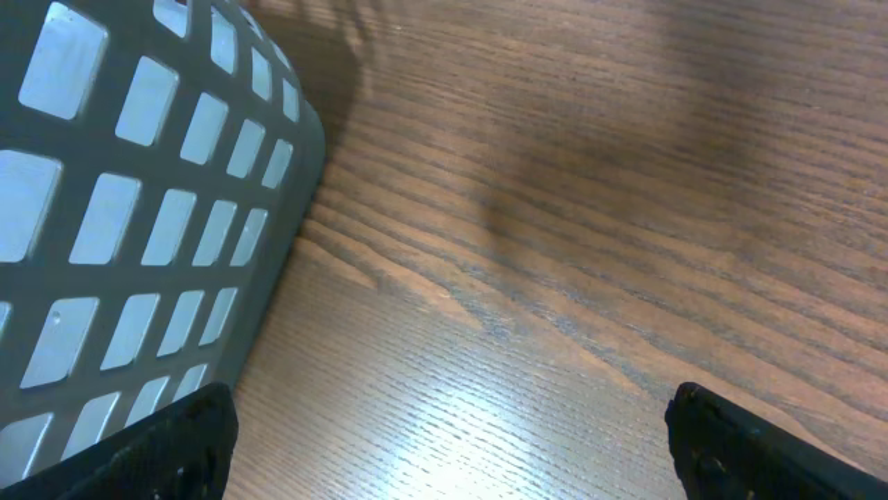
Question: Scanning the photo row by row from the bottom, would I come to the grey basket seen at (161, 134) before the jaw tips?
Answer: no

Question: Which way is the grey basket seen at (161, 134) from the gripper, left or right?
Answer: left

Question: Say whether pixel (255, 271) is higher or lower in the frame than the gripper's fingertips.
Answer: higher

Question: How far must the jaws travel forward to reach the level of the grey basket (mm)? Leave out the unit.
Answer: 59

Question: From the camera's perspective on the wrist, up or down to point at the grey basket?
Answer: up

